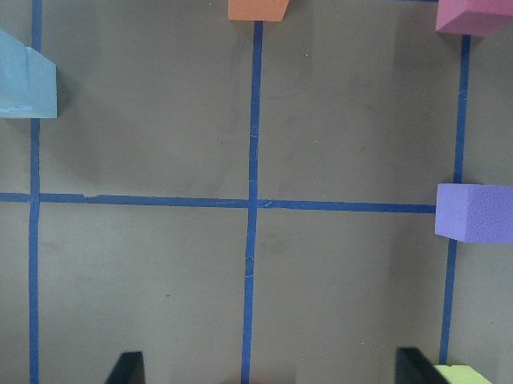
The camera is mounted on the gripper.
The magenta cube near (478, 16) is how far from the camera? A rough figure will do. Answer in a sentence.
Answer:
As far as I can tell, the magenta cube near (478, 16) is 42 cm from the camera.
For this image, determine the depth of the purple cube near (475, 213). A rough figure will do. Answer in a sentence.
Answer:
The estimated depth of the purple cube near (475, 213) from the camera is 42 cm.
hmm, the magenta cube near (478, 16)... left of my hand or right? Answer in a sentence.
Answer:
The magenta cube near (478, 16) lies to the gripper's right.
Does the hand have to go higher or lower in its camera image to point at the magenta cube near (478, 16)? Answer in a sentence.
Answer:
To point right at the magenta cube near (478, 16), the image-frame shift for the gripper is up.
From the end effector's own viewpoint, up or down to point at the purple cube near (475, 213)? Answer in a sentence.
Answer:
In the gripper's camera frame, the direction toward the purple cube near (475, 213) is up.
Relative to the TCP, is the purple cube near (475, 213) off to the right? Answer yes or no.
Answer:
Yes
